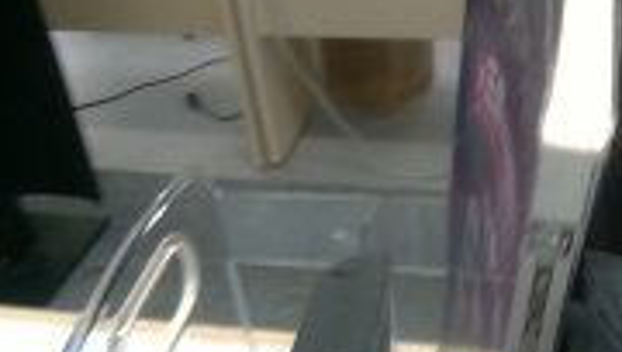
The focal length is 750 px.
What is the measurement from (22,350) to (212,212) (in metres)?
0.195

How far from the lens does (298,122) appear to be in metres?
1.891

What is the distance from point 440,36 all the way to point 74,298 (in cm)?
87.0

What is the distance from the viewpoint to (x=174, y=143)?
1.946 meters

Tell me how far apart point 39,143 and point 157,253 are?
4.270 feet

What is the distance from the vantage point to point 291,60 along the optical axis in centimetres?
181.1

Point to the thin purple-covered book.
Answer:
[499,194]

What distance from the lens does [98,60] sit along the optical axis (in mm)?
2403

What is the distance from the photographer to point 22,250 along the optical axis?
1.578m

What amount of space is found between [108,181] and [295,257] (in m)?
1.553

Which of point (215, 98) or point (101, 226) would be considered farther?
point (215, 98)

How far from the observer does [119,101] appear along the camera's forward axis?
7.125ft

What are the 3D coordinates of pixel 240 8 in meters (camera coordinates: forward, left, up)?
(1.611, 0.135, 0.336)

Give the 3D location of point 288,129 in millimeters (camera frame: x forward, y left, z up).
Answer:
(1839, 46, 107)

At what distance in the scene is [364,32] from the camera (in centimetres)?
158.1

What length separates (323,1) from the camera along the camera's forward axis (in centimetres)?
156.8

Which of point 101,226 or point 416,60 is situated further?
point 416,60
